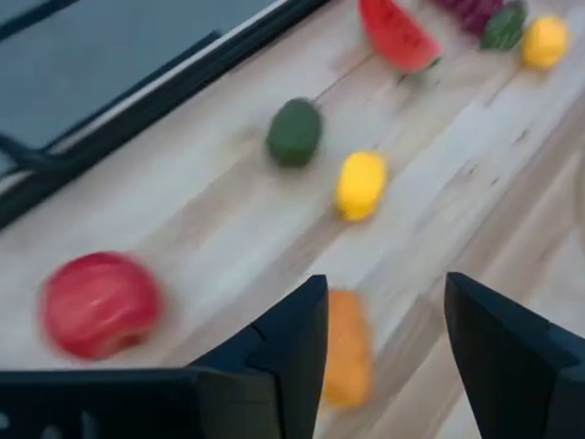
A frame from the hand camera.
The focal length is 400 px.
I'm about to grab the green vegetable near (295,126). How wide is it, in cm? 4.9 cm
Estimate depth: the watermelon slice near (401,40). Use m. 0.442 m
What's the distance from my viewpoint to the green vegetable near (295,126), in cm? 37.9 cm
